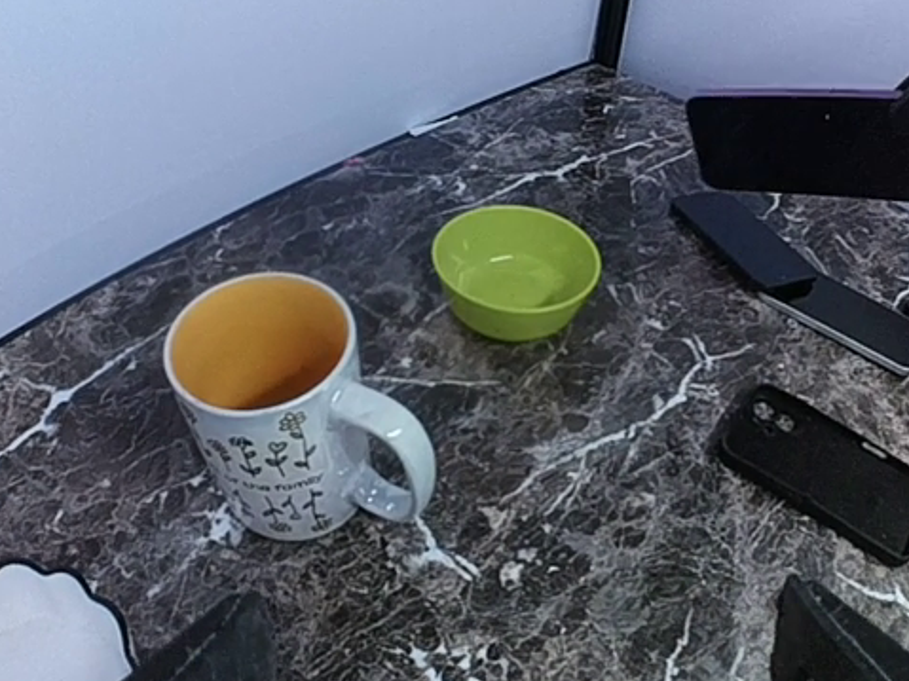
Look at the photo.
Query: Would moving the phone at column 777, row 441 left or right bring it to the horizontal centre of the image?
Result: left
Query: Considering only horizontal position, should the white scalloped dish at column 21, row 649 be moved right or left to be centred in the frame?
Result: right
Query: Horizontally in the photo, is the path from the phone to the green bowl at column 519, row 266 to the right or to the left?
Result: left
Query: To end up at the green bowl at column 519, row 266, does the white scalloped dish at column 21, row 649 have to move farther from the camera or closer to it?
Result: farther
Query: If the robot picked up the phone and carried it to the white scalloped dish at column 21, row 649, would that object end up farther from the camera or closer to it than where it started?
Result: closer
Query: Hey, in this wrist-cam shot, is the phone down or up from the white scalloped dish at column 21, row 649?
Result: up
